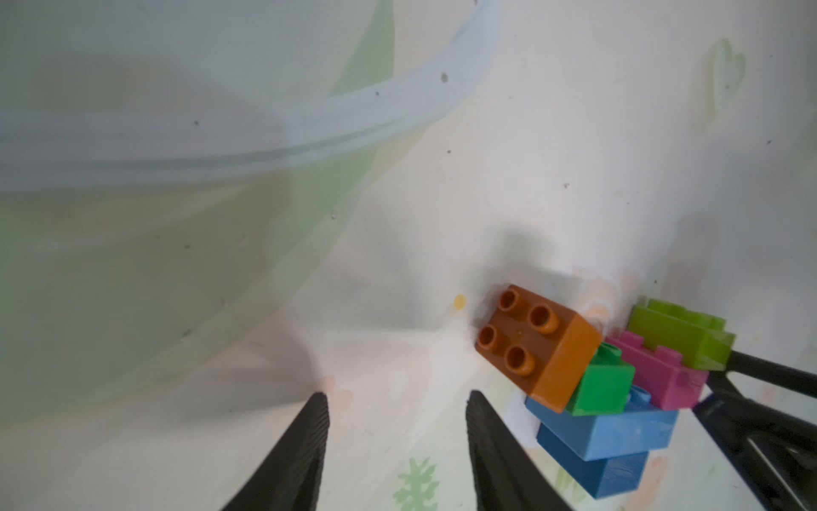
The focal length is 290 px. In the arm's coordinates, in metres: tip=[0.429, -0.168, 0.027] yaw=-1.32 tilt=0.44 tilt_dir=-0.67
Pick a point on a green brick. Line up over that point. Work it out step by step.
Green brick: pixel (600, 396)
Spot straight below the gripper: (381, 371)
Offset right in the picture ≈ 0.080 m
Offset up in the picture ≈ -0.009 m
Picture right, in the arm's axes = (cos(yaw), sin(yaw)) = (cos(-1.32), sin(-1.32)) = (0.248, -0.969)
Picture up, in the arm's axes = (-sin(yaw), cos(yaw)) = (0.969, 0.248)
Move = offset right * picture right + offset up * picture up = 0.080 * (0.248, -0.969) + (-0.009) * (0.969, 0.248) = (0.011, -0.080) m
Target = tip + move = (0.429, -0.168) + (0.011, -0.080) = (0.440, -0.248) m
Distance to move = sqrt(0.011^2 + (-0.080)^2) = 0.081 m
Already lined up (within 0.02 m)? 0.081 >= 0.02, so no
